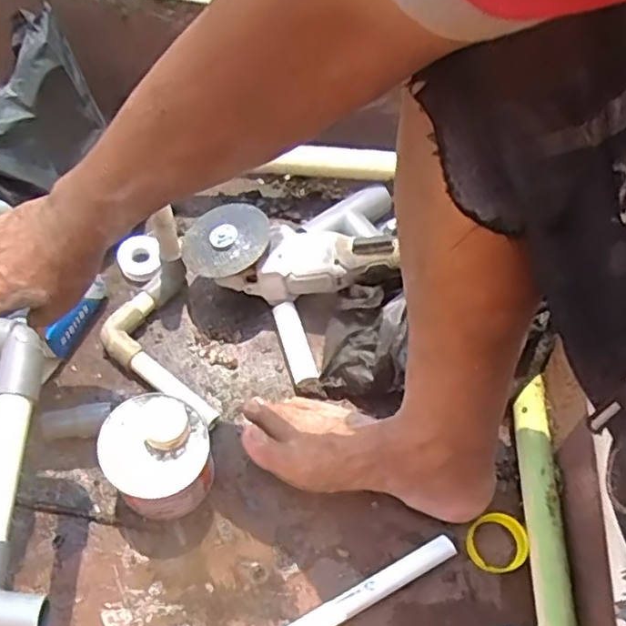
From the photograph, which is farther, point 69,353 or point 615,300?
point 69,353

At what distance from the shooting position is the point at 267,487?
0.632 m

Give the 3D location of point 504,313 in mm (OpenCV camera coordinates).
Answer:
(135, 5, 472)

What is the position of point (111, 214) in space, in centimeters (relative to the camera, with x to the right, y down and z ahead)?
(-14.6, -6.8, 45.8)

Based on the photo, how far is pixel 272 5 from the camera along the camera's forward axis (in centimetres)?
32.9

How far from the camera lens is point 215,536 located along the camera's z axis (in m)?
0.597

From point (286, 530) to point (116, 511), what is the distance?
172 mm

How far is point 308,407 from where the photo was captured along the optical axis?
0.657 meters

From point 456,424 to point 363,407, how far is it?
0.158m

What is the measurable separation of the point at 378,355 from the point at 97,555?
345 millimetres

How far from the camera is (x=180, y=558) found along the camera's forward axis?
583 mm

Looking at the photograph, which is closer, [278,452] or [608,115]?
[608,115]

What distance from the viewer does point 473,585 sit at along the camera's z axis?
596 millimetres

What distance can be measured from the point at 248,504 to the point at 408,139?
14.84 inches

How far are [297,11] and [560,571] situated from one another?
52.1cm

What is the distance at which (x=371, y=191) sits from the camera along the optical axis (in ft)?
2.537

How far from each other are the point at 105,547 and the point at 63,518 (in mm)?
52

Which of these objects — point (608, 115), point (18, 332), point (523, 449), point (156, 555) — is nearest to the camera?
point (608, 115)

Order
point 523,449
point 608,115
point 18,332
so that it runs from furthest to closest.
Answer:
point 523,449 → point 18,332 → point 608,115

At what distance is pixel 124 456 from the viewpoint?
0.541 metres

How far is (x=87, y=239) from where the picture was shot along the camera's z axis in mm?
471

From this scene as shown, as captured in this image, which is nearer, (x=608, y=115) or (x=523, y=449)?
(x=608, y=115)

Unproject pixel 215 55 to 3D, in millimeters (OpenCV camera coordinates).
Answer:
(-53, -132, 354)
